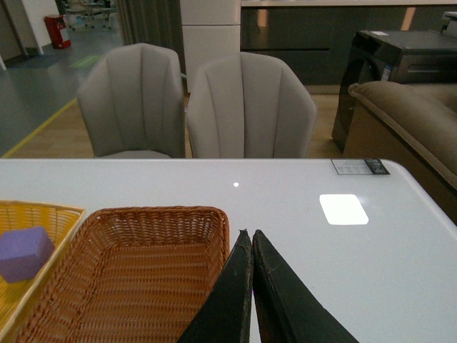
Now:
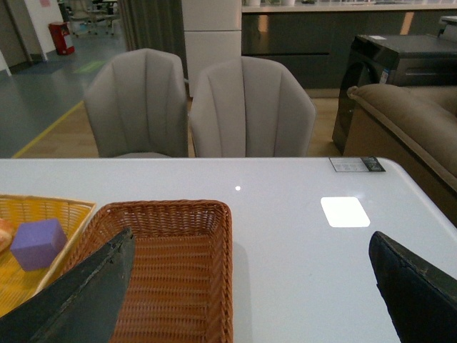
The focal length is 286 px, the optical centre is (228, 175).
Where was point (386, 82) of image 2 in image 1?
[388, 79]
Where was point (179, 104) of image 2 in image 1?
[176, 101]
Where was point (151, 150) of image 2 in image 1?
[147, 148]
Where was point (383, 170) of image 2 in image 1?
[388, 173]
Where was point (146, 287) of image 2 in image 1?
[137, 301]
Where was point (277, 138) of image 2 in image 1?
[277, 138]
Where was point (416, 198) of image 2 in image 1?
[422, 202]
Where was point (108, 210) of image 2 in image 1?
[98, 217]
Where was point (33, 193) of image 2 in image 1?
[21, 196]
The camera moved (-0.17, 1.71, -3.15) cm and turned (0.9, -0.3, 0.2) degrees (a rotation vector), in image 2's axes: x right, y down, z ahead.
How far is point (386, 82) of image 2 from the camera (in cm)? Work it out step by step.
Same point in image 1: (388, 79)
Lens distortion: small
With the camera's turn undone = (388, 79) rotated by (-0.9, 0.3, -0.2) degrees = (389, 83)
Parallax in x = 389 - 386 = 3 px, too small to triangulate
Depth ≈ 166.0 cm
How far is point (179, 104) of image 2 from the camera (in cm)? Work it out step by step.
Same point in image 1: (176, 101)
Lens distortion: small
With the camera's turn undone = (176, 101) rotated by (-0.9, 0.3, -0.2) degrees = (177, 106)
Parallax in x = 177 - 179 = -2 px, too small to triangulate
Depth ≈ 116.2 cm
